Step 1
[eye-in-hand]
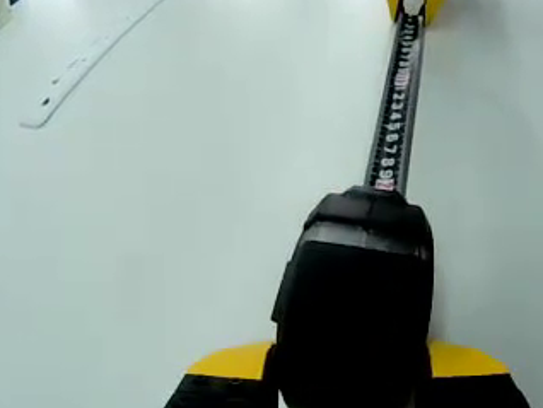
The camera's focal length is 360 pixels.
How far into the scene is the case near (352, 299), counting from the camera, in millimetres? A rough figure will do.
89

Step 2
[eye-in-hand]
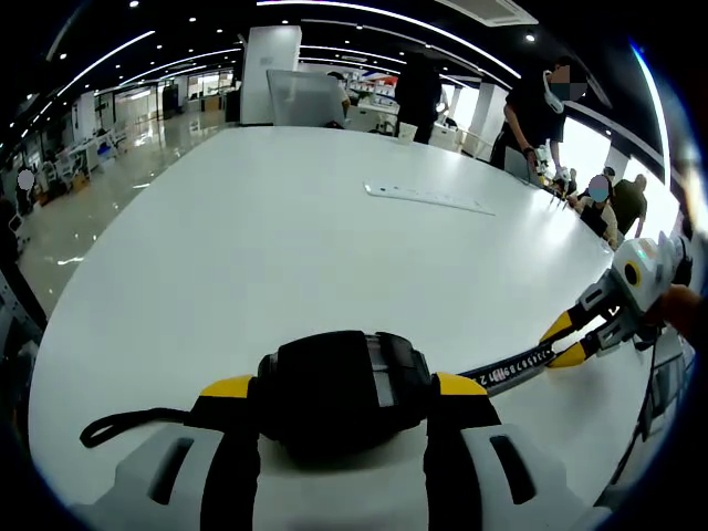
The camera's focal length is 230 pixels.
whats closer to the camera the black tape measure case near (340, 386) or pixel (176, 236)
black tape measure case near (340, 386)

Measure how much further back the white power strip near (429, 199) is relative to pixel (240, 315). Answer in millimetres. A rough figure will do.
241

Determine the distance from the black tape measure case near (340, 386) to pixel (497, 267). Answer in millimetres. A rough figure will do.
327

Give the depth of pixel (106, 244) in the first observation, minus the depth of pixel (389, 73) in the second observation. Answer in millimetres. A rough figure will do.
-4021

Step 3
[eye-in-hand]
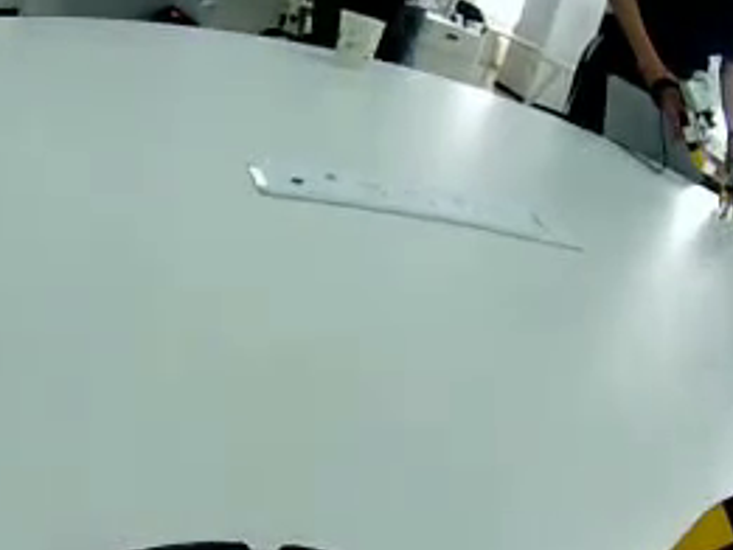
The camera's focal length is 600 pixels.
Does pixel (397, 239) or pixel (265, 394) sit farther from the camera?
pixel (397, 239)

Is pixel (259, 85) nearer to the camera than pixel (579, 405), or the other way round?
pixel (579, 405)

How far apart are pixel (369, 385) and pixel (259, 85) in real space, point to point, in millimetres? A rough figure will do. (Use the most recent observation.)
498

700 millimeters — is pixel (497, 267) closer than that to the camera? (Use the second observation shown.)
yes

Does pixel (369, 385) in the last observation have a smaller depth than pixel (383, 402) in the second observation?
no

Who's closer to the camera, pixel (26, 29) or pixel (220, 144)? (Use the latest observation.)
pixel (220, 144)

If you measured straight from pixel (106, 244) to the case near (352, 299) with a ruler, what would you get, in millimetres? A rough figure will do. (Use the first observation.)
188

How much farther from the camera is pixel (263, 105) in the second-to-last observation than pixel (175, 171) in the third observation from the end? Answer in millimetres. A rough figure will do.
3414

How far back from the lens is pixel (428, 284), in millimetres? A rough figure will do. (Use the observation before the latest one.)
251

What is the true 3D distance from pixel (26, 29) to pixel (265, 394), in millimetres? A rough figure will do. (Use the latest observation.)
787

